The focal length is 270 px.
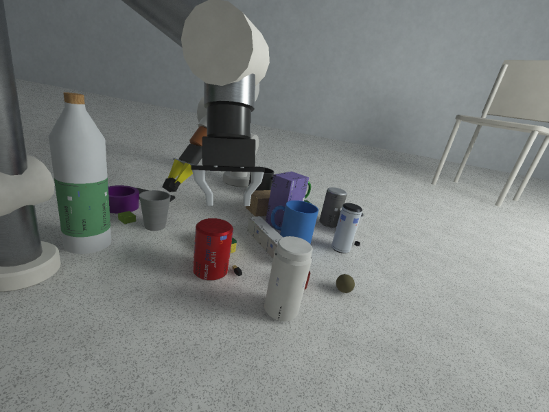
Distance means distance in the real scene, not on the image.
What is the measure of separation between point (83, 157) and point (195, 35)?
13.40 inches

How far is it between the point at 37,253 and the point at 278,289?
430 mm

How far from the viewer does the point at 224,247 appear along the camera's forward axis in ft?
1.755

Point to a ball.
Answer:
(345, 283)

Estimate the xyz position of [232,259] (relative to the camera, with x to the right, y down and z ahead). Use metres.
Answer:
(-0.097, 0.126, 0.637)

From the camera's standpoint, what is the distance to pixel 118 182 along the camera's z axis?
95.8 centimetres

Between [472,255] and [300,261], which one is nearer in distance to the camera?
[300,261]

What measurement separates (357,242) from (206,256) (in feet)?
1.576

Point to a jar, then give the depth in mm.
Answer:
[287,278], 446 mm

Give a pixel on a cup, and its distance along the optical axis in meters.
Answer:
(154,209), 0.667 meters

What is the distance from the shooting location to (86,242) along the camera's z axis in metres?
0.560

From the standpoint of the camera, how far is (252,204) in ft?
2.933

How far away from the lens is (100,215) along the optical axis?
0.561 m

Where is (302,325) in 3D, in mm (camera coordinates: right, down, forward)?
(51, 213, 486)

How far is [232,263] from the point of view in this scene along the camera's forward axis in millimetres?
624

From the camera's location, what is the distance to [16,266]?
454mm

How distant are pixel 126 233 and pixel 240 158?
0.467 metres

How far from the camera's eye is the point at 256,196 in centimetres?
87.9

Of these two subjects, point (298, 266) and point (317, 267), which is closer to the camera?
point (298, 266)

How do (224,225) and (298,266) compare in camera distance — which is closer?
(298,266)
